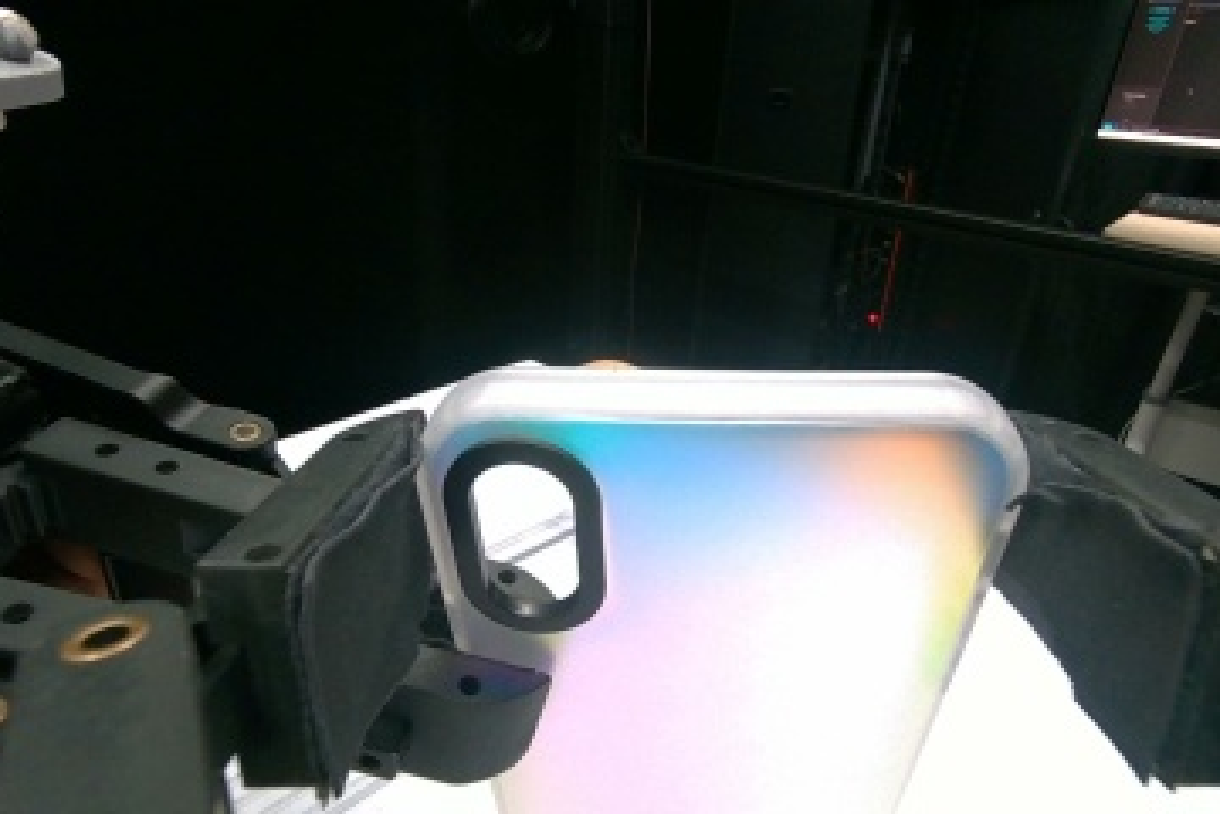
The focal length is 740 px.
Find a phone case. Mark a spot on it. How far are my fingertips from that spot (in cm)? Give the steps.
Where the fingertips would meet: at (700, 449), depth ≈ 11.2 cm
Phone case: at (784, 500), depth ≈ 8.3 cm
Forward = object depth − fingertip depth = 8.3 − 11.2 = -2.9 cm
Right of the fingertips ≈ 0.7 cm
Down from the fingertips ≈ 0.4 cm
Total distance = √(forward² + right² + down²) = √((-2.9)² + 0.7² + 0.4²) = 3.0 cm
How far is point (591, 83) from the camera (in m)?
1.274
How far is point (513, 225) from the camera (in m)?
1.261
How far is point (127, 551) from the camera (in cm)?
13.2
